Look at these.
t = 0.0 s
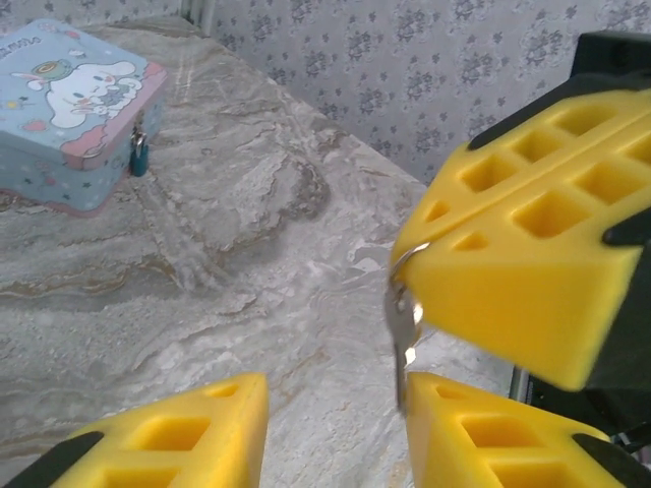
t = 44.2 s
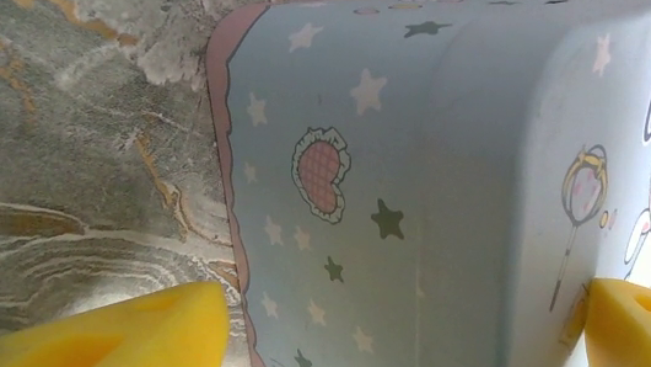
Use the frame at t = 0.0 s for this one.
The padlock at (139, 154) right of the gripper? no
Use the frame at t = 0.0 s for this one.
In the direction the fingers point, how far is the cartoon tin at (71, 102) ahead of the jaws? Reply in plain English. Close to 28.5 cm.
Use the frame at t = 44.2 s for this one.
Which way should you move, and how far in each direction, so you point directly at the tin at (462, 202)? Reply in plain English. Go 0.7 cm right and 3.8 cm up.
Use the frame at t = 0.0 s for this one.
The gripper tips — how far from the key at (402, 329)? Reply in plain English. 2.3 cm in a straight line.
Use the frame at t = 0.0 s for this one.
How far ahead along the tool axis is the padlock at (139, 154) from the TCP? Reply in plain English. I'd say 32.7 cm.
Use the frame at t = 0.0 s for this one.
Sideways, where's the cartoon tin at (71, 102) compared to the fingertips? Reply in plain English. Approximately 22.6 cm left.
